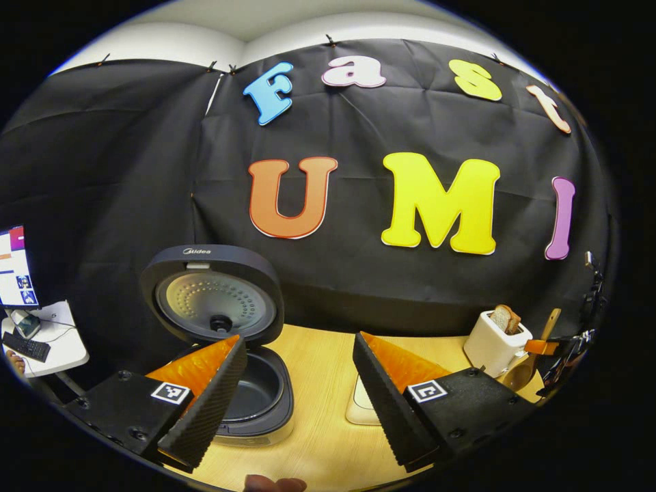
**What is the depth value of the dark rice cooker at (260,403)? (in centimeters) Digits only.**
29.6

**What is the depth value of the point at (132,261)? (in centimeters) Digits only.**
57.0

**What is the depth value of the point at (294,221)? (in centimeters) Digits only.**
64.0

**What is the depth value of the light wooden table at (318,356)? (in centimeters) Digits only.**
51.5

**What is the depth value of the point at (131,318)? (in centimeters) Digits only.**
56.5

